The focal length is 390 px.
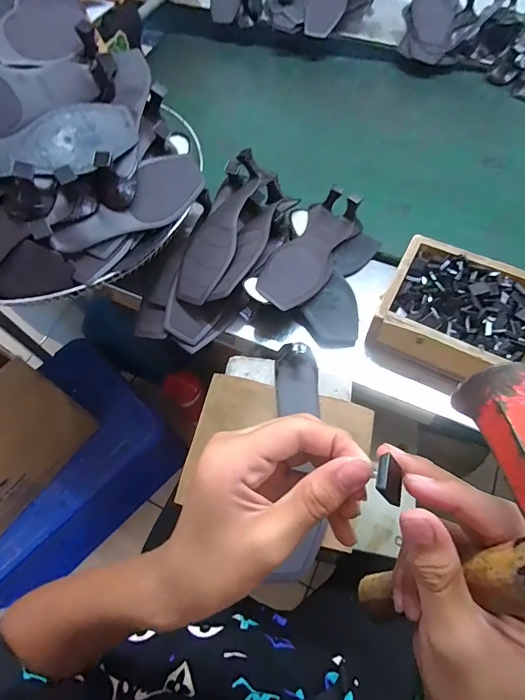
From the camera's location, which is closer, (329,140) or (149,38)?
(329,140)

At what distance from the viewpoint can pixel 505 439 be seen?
0.16 m

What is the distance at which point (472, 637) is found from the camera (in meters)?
0.17

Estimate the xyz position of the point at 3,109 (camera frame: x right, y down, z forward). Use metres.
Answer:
(-0.286, -0.266, 0.436)

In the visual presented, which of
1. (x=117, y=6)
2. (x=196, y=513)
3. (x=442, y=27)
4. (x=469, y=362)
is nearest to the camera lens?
(x=196, y=513)

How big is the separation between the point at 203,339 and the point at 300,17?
2.631 ft

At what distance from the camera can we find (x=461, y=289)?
1.595 ft

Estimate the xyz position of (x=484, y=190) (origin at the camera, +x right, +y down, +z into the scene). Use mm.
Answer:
(378, -271, 671)

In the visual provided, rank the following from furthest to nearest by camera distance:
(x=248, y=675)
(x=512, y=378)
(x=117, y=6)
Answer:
(x=117, y=6), (x=248, y=675), (x=512, y=378)

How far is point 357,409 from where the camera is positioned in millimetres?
439

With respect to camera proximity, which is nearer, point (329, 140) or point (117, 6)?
point (329, 140)

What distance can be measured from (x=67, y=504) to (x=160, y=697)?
72.4 cm

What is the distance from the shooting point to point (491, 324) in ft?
1.49

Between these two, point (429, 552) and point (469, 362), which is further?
point (469, 362)

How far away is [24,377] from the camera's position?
71.6cm

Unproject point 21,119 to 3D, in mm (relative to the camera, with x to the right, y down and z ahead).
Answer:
(-274, -262, 450)

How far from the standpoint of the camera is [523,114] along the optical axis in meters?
0.73

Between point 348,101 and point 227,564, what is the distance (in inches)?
35.41

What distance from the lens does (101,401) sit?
1.16 m

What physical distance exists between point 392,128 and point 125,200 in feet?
1.80

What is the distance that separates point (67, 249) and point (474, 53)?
897 mm

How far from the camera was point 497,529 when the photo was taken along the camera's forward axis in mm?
171

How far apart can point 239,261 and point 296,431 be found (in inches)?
14.20
